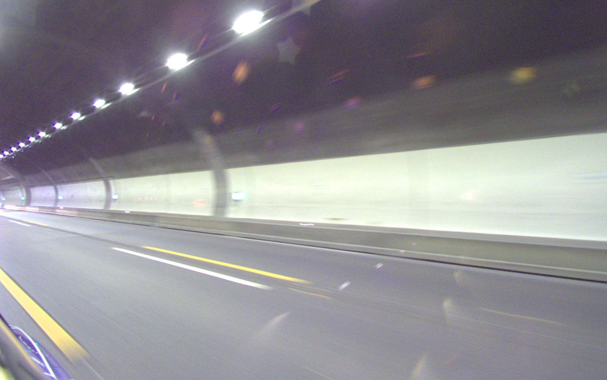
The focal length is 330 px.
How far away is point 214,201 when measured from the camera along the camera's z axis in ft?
70.2

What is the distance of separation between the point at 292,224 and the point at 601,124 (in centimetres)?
1200

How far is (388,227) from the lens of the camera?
13201 millimetres

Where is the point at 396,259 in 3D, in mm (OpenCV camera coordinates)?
(2108, 1513, 7380)

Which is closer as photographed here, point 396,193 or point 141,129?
point 396,193

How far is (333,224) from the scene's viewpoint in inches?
589

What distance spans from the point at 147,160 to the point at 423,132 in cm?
2111

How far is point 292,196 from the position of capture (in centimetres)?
1686

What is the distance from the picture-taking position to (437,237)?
1193 centimetres

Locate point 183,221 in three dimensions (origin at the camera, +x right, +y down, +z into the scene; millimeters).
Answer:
(-8614, 2201, 23303)

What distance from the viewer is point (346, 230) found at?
14451 millimetres

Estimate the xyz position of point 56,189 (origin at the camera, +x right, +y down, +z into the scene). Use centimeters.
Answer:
(-3437, -7, 4487)

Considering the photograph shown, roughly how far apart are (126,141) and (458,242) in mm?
23430

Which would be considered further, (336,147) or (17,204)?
(17,204)

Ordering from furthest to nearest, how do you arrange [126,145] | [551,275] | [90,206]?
[90,206], [126,145], [551,275]

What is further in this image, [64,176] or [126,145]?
[64,176]

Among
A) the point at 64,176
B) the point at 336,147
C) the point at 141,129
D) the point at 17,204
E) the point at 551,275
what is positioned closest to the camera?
the point at 551,275

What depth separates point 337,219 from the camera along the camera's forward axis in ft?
48.8

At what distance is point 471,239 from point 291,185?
862 cm

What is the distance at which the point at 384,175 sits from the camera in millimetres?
13413

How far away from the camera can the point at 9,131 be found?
98.2 ft

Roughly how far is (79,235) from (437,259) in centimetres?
1657

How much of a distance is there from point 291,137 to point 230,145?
4.45 meters
